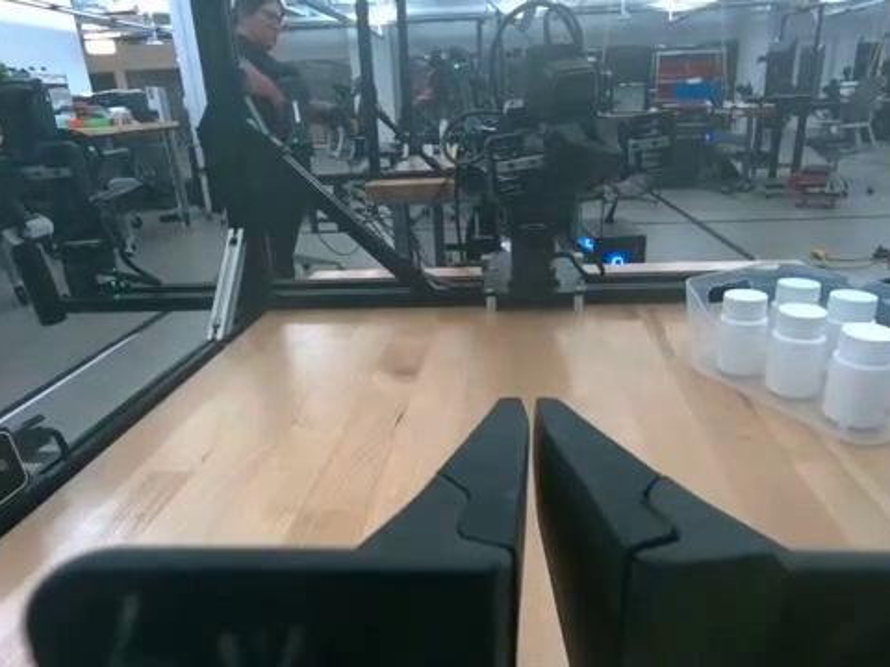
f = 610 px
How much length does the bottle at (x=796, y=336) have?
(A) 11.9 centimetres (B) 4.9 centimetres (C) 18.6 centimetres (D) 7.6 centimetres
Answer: D
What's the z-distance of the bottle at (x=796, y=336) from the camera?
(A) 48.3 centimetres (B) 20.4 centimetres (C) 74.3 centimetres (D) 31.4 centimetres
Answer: A
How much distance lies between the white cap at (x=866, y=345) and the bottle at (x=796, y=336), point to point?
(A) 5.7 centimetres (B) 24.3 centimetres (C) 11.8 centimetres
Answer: A
